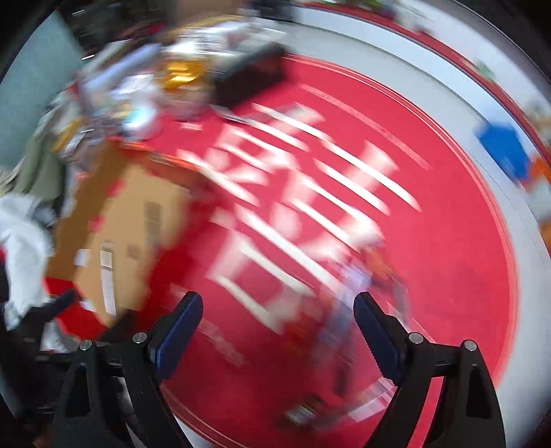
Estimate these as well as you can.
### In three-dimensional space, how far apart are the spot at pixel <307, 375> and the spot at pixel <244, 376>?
7.5 centimetres

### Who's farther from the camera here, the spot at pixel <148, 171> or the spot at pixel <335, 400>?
The spot at pixel <148, 171>

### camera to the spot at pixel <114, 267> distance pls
26.8 centimetres

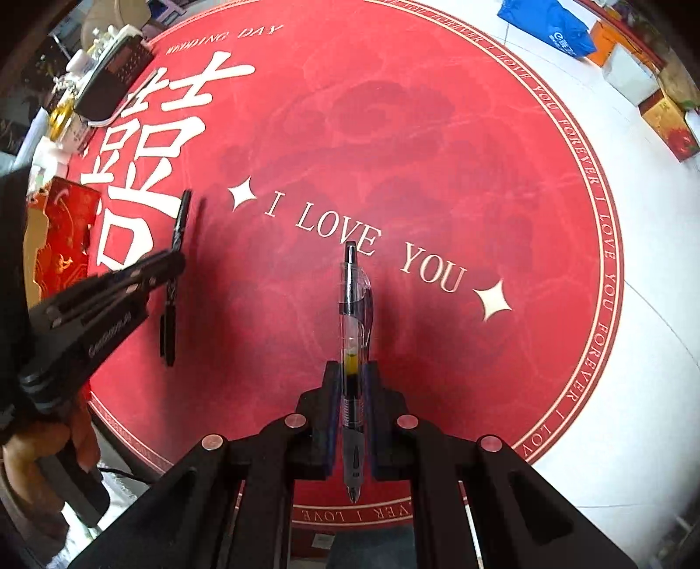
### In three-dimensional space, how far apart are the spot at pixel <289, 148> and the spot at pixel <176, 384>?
22.0 centimetres

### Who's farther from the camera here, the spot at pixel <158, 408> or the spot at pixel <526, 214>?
The spot at pixel <158, 408>

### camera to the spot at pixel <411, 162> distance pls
16.5 centimetres

